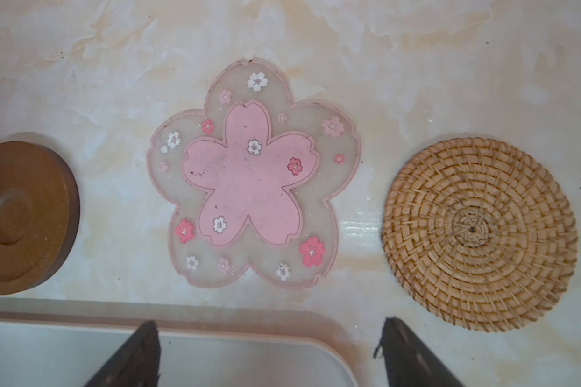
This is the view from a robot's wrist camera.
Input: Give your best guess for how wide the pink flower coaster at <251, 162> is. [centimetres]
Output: 14.9cm.
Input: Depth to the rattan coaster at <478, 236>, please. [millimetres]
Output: 190mm.
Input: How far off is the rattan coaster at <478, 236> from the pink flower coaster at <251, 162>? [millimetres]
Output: 149mm.
